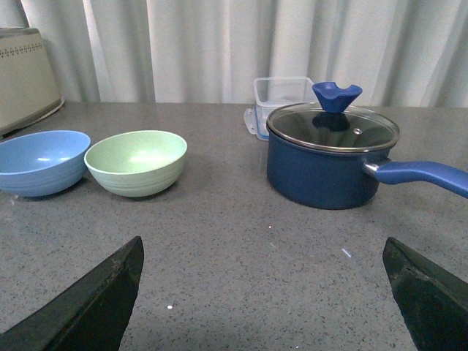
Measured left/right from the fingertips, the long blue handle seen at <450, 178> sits 0.185 m to the right.
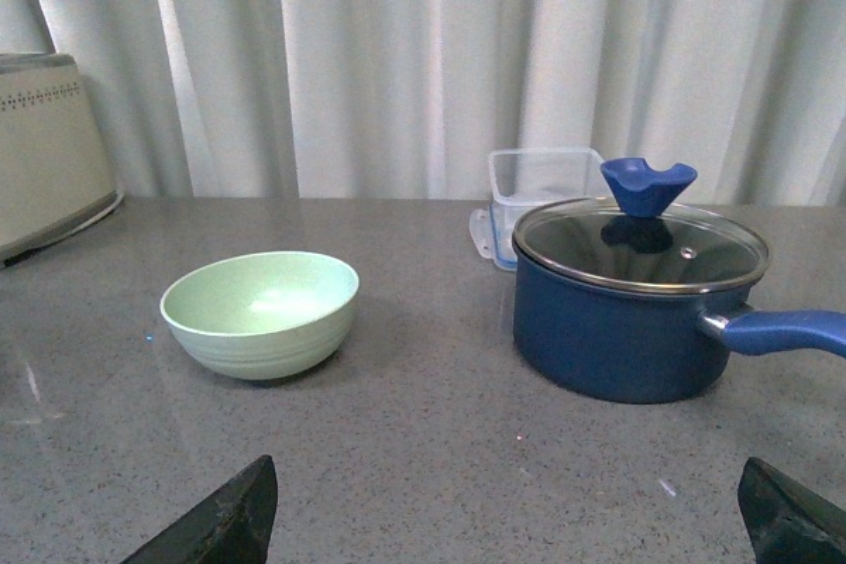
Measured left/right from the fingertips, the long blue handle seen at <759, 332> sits 0.157 m to the right.
